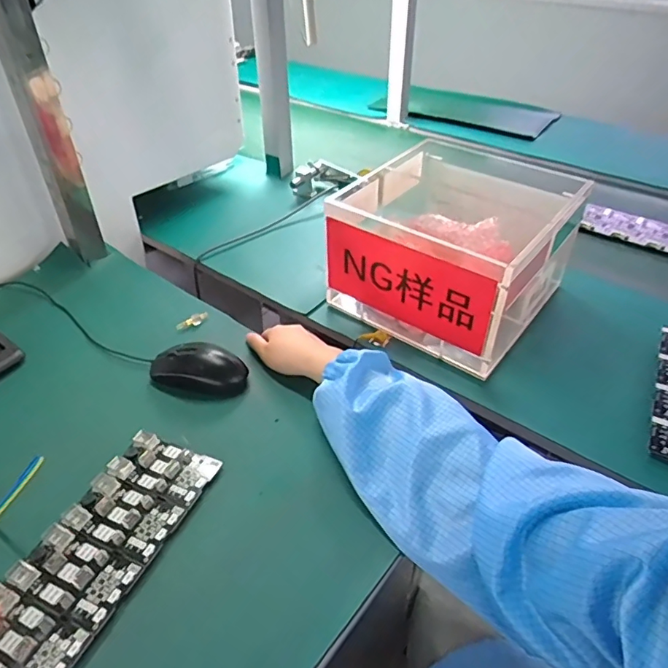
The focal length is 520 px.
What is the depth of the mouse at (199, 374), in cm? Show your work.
Endpoints: (150, 364), (248, 376)
Real span ≈ 11.4 cm
Span in pixels = √((248 - 150)² + (376 - 364)²) = 99 px
Distance from the camera = focal length × real span / span in pixels = 520 × 11.4 / 99 = 59.9 cm
